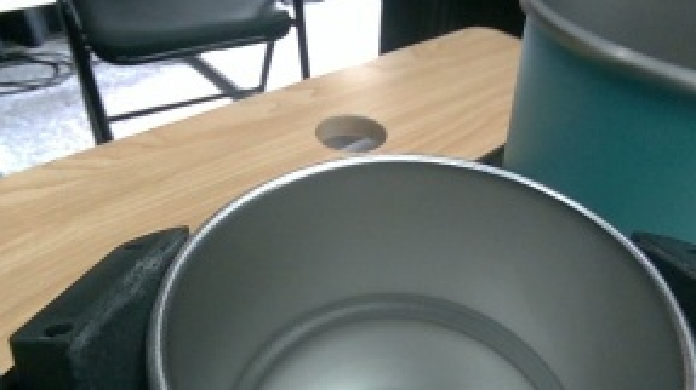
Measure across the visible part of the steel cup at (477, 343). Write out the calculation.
Actual span ≈ 7.5 cm
Opposite edges: (149, 343), (694, 343)
Span in the image = 694 - 149 = 545 px
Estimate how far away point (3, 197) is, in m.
0.297
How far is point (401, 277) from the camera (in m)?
0.113
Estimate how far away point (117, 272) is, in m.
0.079
